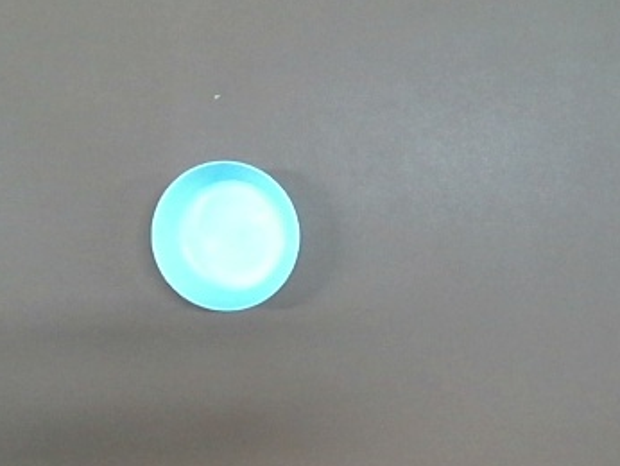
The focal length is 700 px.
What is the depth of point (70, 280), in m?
0.61
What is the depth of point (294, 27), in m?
0.57
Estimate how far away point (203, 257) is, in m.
0.60
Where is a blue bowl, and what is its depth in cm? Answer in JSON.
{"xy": [226, 226], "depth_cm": 59.5}
